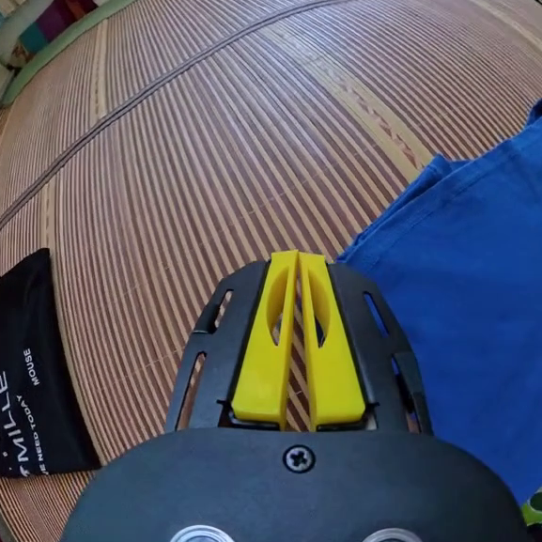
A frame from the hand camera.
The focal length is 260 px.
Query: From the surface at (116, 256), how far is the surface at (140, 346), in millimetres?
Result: Approximately 130 millimetres
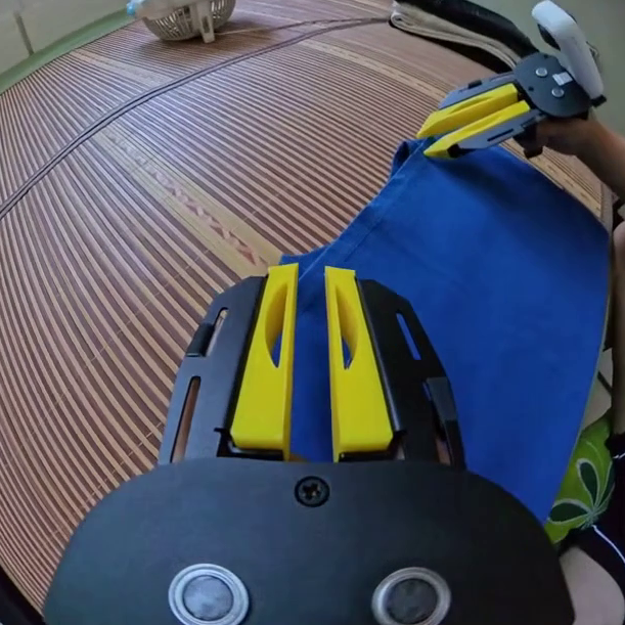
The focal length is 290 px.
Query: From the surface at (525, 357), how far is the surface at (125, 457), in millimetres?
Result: Approximately 441 millimetres
